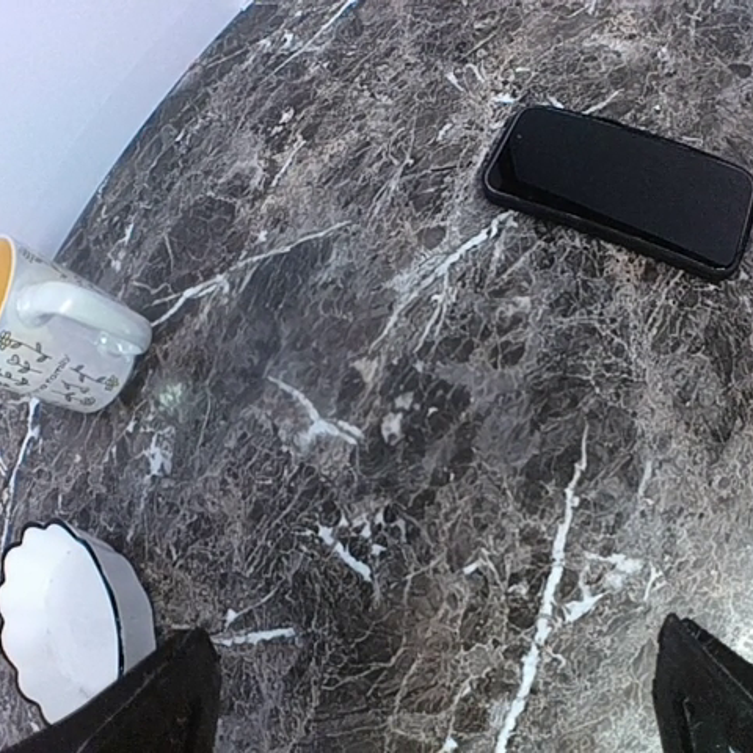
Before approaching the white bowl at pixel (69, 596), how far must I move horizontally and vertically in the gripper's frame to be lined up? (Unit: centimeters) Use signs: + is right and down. [-24.7, 16.9]
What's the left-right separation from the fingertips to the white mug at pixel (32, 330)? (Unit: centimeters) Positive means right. -22.3
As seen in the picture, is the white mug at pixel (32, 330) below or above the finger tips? above
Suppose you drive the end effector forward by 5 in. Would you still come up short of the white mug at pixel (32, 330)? yes
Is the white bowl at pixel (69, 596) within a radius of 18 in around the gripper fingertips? yes
